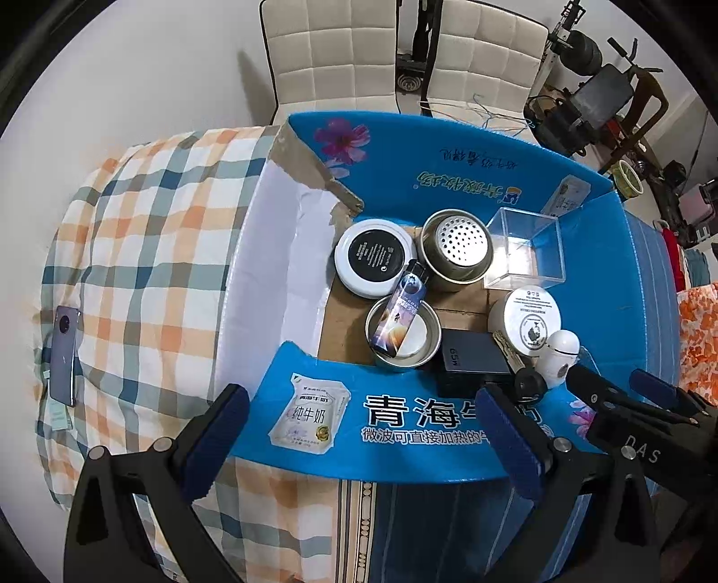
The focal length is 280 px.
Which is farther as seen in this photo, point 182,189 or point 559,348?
point 182,189

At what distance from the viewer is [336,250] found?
237mm

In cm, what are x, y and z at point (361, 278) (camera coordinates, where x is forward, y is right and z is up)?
(23.1, 0.1, 2.3)

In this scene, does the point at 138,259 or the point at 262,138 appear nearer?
the point at 138,259

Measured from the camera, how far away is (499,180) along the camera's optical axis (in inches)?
8.37

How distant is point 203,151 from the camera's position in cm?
30.0

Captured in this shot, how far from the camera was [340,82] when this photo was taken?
2.182ft

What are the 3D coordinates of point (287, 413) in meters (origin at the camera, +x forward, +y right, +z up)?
(0.173, -0.050, -0.074)

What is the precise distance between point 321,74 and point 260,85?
347 millimetres

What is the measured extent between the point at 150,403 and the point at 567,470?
0.358 meters

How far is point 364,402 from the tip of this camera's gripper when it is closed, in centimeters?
7.4

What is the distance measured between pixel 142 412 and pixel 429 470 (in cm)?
31.3

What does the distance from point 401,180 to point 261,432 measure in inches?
9.09

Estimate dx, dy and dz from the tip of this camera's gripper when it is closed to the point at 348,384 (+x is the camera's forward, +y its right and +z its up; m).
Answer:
(0.083, -0.009, -0.028)

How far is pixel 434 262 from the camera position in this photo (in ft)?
0.721

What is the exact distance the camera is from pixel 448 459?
0.142 meters

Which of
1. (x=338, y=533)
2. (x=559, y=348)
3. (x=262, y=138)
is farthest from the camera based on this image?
(x=262, y=138)

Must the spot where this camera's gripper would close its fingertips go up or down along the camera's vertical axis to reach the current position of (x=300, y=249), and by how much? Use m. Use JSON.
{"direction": "up", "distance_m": 0.083}

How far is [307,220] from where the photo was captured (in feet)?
0.759

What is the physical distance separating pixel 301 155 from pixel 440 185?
127 millimetres

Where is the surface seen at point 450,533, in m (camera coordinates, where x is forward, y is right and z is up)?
(0.207, 0.096, -0.244)

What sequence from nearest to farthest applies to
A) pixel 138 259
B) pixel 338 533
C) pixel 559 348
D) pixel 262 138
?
pixel 559 348 < pixel 338 533 < pixel 138 259 < pixel 262 138

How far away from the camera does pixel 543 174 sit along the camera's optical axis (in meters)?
0.193

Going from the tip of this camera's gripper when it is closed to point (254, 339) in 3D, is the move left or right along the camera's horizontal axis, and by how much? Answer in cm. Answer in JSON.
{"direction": "left", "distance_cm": 7.4}

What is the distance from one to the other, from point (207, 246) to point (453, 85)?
0.908m

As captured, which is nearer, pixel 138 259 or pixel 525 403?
pixel 525 403

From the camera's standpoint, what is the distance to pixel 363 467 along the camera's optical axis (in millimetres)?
135
